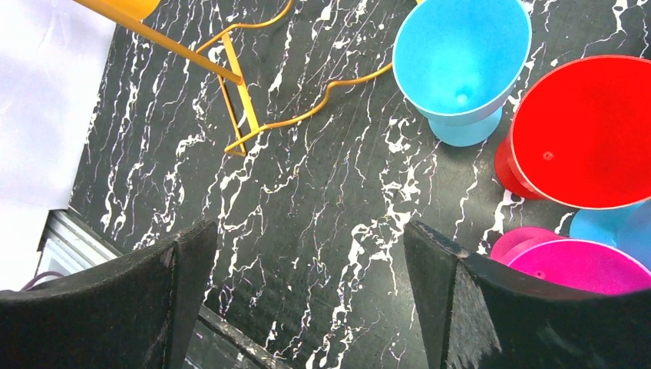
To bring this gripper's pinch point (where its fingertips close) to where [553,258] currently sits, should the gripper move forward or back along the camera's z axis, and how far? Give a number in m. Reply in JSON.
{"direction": "forward", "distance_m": 0.046}

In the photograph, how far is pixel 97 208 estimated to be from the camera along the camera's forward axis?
2.009 ft

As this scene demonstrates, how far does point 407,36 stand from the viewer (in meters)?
0.228

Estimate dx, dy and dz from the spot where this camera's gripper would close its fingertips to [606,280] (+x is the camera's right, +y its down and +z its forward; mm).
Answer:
(169, 36, 40)

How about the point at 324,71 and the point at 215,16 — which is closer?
the point at 324,71

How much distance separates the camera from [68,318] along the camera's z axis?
0.206 feet

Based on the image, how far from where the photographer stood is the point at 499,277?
0.264 ft

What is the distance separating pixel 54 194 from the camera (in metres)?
0.653

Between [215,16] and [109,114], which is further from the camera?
[109,114]

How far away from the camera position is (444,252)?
0.335 ft

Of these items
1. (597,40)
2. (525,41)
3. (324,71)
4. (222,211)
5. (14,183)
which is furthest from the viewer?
(14,183)

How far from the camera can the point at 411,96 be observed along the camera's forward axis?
0.235 metres

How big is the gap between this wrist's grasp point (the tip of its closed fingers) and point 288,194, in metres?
0.299

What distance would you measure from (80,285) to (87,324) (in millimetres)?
12

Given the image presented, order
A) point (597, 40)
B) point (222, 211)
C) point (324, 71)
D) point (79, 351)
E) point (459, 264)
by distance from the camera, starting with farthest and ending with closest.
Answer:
point (222, 211) > point (324, 71) > point (597, 40) > point (459, 264) > point (79, 351)

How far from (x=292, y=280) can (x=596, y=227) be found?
0.333 m

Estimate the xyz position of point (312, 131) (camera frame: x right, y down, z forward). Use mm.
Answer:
(-17, -74, 433)

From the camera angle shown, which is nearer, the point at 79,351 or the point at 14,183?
the point at 79,351

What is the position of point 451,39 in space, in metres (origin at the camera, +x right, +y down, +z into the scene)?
(0.097, -0.115, 0.257)

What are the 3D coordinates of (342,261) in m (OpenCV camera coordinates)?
(0.020, 0.091, 0.410)

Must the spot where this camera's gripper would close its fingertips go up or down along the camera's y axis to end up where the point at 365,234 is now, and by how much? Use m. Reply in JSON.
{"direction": "down", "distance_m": 0.038}

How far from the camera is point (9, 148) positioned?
56.6 centimetres

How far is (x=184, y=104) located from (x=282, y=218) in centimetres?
25.3

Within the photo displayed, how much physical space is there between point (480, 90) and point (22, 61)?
68.9 centimetres

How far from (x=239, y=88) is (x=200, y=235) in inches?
13.13

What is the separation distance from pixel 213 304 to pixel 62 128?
17.86 inches

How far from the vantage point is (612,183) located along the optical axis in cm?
20.3
